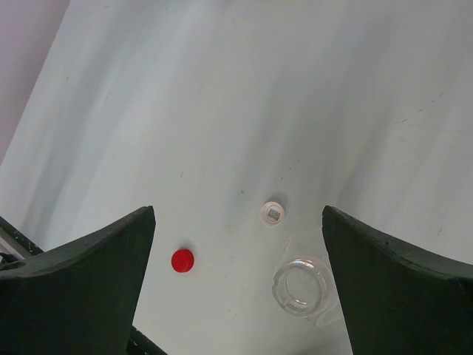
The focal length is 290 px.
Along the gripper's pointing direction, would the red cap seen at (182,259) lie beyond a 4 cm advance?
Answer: Yes
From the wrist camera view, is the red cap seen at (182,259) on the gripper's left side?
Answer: Yes
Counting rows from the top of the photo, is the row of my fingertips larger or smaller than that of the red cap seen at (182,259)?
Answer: Smaller
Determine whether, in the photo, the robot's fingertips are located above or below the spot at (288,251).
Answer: Above
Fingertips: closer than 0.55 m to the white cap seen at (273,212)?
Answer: Yes
